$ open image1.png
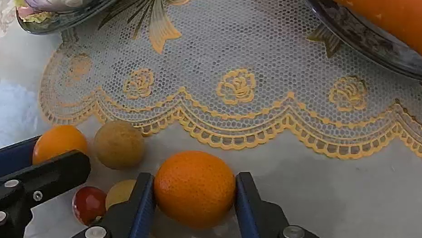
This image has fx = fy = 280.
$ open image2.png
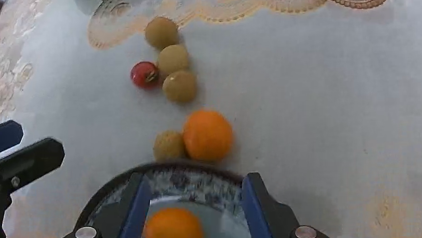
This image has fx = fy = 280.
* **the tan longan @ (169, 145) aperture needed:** 2.1 centimeters
